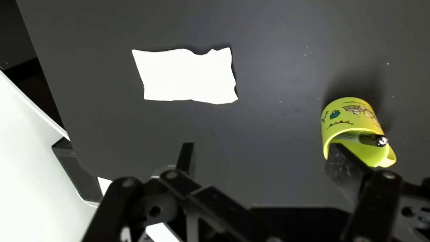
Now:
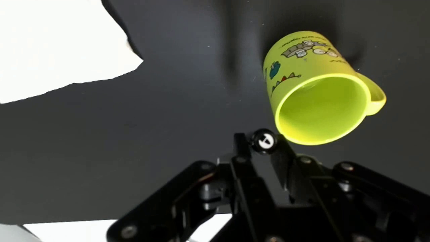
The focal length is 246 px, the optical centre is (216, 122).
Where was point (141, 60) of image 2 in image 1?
[237, 98]
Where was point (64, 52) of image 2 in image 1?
[195, 82]
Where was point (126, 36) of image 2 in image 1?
[235, 84]
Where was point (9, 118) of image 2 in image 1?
[140, 108]
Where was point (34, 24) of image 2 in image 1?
[187, 64]
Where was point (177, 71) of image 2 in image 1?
[256, 109]
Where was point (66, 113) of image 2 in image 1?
[176, 115]
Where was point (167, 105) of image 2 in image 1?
[241, 128]
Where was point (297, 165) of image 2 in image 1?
on the gripper
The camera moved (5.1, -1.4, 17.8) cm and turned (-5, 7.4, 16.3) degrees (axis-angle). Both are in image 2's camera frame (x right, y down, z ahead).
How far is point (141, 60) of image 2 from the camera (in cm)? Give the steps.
Same point in image 1: (237, 98)
Lens distortion: small
With the camera's turn undone = (237, 98) rotated by (5, -7.4, -16.3) degrees = (195, 76)
Disparity in x = 195 - 141 = 54 px
Pixels from centre = 195 - 216 = -21 px
Depth = (focal length * move right - pixels from centre * move ahead) / disparity = (246 * 5.1 - (-21) * 17.8) / 54 = (1254.6 - (-373.8)) / 54 = 1628.4 / 54 = 30.2 cm
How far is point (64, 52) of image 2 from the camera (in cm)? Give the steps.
Same point in image 1: (195, 82)
Lens distortion: small
With the camera's turn undone = (195, 82) rotated by (5, -7.4, -16.3) degrees = (148, 71)
Disparity in x = 148 - 64 = 84 px
Pixels from centre = 148 - 216 = -68 px
Depth = (focal length * move right - pixels from centre * move ahead) / disparity = (246 * 5.1 - (-68) * 17.8) / 84 = (1254.6 - (-1210.4)) / 84 = 2465 / 84 = 29.3 cm
